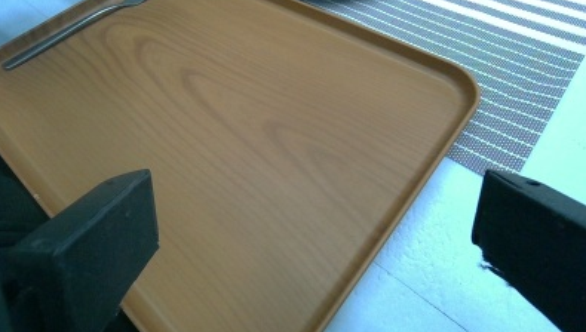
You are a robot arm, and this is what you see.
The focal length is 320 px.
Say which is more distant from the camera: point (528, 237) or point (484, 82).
Point (484, 82)

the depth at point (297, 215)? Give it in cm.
Roughly 19.9 cm

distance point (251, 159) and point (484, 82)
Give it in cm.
Roughly 18.8 cm

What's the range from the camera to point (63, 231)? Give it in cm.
Roughly 6.0 cm

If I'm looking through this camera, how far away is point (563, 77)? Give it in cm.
Roughly 24.7 cm

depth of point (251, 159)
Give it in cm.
Roughly 22.2 cm

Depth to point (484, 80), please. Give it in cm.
Roughly 25.0 cm

